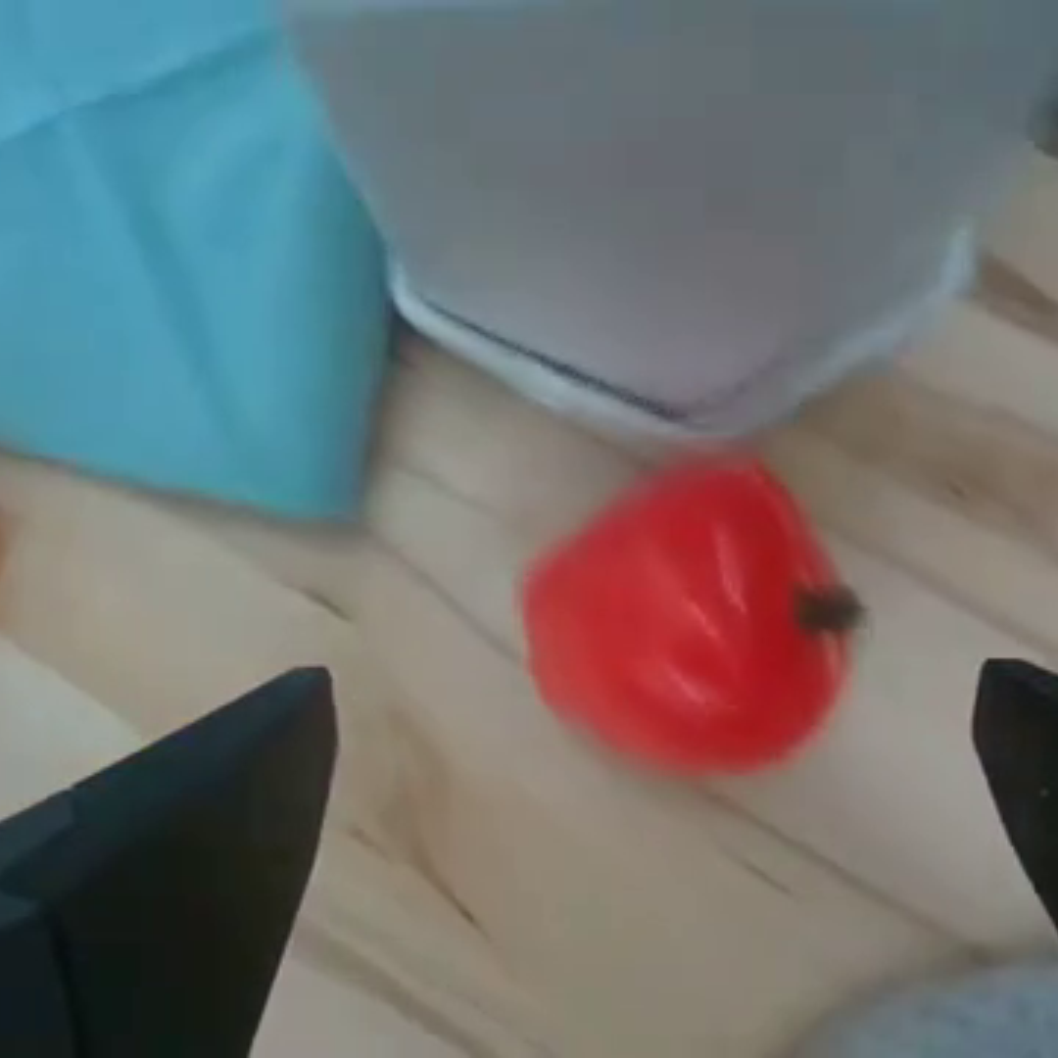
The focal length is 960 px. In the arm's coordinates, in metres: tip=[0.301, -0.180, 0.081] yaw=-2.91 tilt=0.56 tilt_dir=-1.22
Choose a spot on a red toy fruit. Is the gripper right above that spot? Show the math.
Red toy fruit: pixel (692, 612)
Where the gripper would land: (653, 703)
Offset right in the picture ≈ 0.006 m
Offset up in the picture ≈ 0.014 m
Picture right, in the arm's axes = (cos(yaw), sin(yaw)) = (cos(-2.91), sin(-2.91)) = (-0.973, -0.230)
Picture up, in the arm's axes = (-sin(yaw), cos(yaw)) = (0.230, -0.973)
Move = offset right × picture right + offset up × picture up = 0.006 × (-0.973, -0.230) + 0.014 × (0.230, -0.973) = (-0.003, -0.015) m
Goal = tip + move = (0.301, -0.180) + (-0.003, -0.015) = (0.298, -0.195) m
Distance to move = √((-0.003)² + (-0.015)²) = 0.015 m
Lined up (within 0.02 m)? 0.015 < 0.02, so yes
